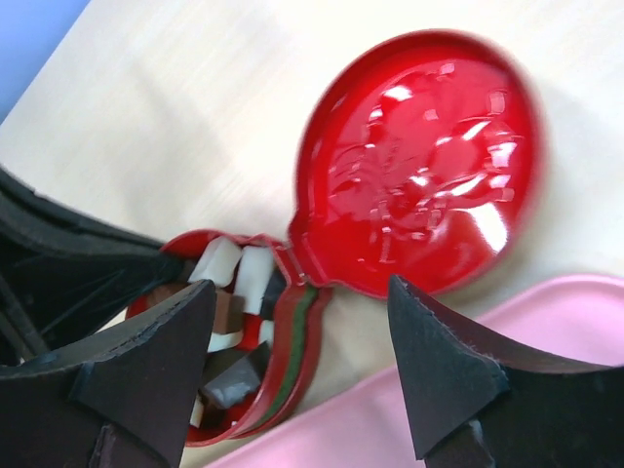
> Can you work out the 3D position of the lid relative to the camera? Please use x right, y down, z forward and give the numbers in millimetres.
(46, -38, 164)
